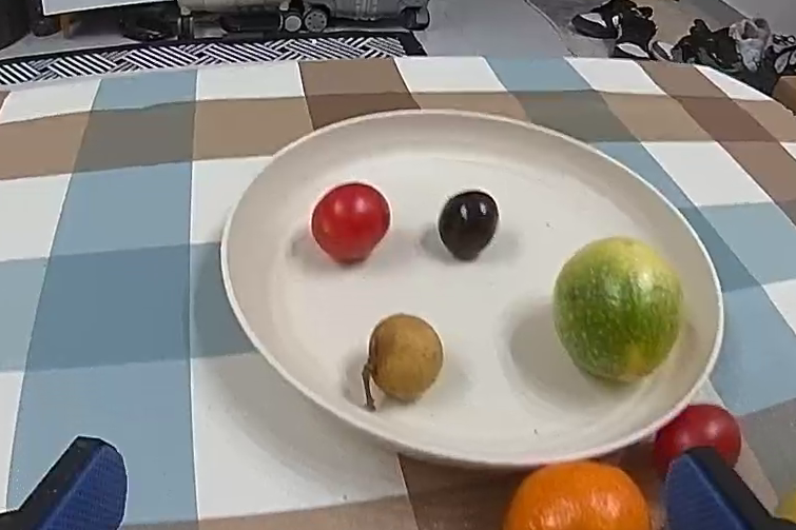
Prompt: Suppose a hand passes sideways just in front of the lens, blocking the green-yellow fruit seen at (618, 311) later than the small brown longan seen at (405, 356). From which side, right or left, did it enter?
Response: left

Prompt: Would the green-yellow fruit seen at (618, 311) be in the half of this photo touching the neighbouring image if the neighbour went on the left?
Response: no

